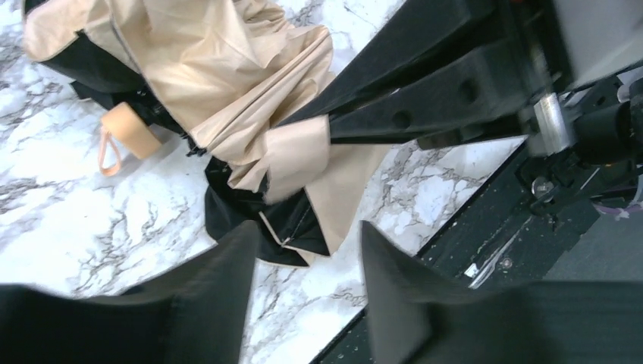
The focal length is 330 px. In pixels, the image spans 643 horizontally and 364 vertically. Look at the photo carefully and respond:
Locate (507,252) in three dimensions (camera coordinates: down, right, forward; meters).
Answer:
(0.076, 0.207, 0.368)

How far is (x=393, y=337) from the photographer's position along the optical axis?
0.075 m

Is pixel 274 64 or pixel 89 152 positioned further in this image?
pixel 89 152

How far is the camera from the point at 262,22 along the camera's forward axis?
26.9 cm

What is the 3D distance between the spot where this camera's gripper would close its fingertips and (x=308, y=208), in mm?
157

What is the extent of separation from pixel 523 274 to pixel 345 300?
209mm

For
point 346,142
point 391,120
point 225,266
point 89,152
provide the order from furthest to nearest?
1. point 89,152
2. point 346,142
3. point 391,120
4. point 225,266

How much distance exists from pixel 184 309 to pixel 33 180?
321 millimetres

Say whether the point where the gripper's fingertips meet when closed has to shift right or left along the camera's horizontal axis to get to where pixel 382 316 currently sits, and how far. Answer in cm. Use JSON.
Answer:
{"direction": "right", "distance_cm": 2.3}

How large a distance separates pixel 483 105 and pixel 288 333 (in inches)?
11.31

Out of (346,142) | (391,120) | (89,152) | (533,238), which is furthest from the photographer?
(533,238)

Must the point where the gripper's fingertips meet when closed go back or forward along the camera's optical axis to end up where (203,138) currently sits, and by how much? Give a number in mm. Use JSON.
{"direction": "forward", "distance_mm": 50}

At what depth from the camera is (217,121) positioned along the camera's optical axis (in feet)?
0.660

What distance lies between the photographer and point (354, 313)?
33.2cm

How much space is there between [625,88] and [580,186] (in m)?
0.150

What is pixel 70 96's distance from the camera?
0.299 metres

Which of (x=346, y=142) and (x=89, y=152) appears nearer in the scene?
(x=346, y=142)

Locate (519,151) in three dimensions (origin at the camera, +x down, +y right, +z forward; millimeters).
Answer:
(-41, 232, 388)

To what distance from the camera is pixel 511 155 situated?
385 millimetres

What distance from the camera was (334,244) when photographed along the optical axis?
0.282m

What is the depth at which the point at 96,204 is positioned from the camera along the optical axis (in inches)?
11.64

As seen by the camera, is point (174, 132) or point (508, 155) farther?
point (508, 155)

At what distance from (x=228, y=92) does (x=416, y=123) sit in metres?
0.137

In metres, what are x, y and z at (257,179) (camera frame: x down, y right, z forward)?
(-0.004, -0.044, 0.217)

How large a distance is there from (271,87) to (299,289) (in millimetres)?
201

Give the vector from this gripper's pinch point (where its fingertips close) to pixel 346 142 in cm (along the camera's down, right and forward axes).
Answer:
(-4.0, 1.8, 1.0)

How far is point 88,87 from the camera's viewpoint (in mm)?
278
